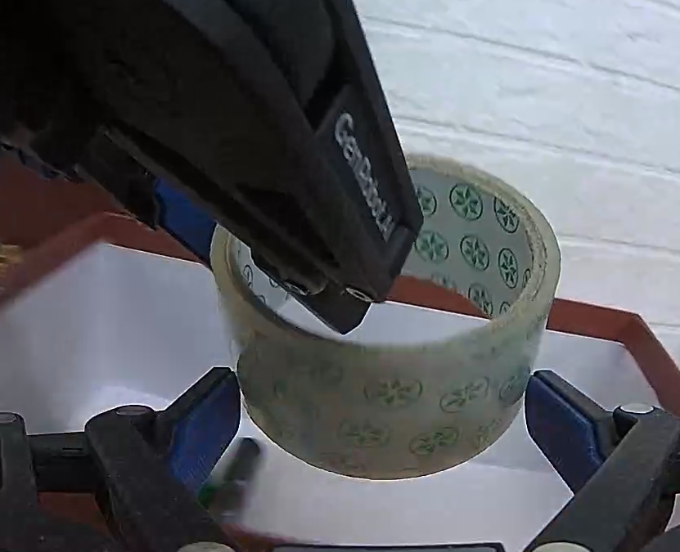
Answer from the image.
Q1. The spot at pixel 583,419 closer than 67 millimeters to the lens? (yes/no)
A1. no

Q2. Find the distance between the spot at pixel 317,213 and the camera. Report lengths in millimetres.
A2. 80

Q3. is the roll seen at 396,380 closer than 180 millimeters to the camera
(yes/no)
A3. yes

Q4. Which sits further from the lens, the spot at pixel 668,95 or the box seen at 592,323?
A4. spot at pixel 668,95

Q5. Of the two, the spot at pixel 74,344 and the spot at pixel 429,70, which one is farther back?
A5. spot at pixel 429,70

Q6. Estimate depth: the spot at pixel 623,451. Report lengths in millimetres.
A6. 78

